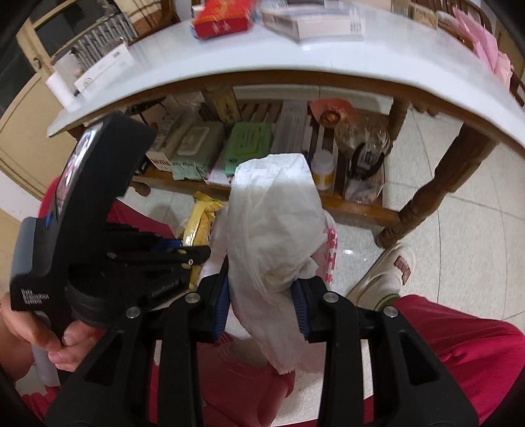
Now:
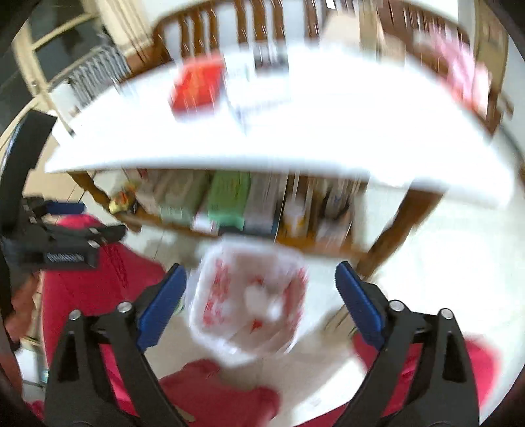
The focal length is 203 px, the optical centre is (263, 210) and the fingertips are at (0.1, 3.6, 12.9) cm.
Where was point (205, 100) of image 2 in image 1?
[237, 15]
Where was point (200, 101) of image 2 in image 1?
[230, 17]
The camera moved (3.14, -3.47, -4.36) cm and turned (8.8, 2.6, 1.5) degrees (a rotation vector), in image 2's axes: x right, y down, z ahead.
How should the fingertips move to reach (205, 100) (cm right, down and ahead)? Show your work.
Same point in image 1: (237, 15)
Lens distortion: too large to triangulate
Depth by eye ≈ 19.4 cm
Right of the camera ≈ -6.4 cm
Down from the camera ≈ -12.3 cm
From the fingertips = (right, down, depth) - fingertips = (-6.4, -12.3, 19.4) - (0.1, 3.6, 12.9) = (-6.5, -15.9, 6.5) cm
Between the fingers? no
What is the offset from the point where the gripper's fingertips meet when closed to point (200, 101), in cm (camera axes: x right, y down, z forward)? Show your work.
Same point in image 1: (230, 17)
Lens distortion: too large to triangulate
Depth by eye ≈ 19.5 cm
Right of the camera ≈ -7.0 cm
Down from the camera ≈ -12.2 cm
From the fingertips = (right, down, depth) - fingertips = (-7.0, -12.2, 19.5) - (0.1, 3.6, 12.9) = (-7.1, -15.8, 6.6) cm
Between the fingers? no
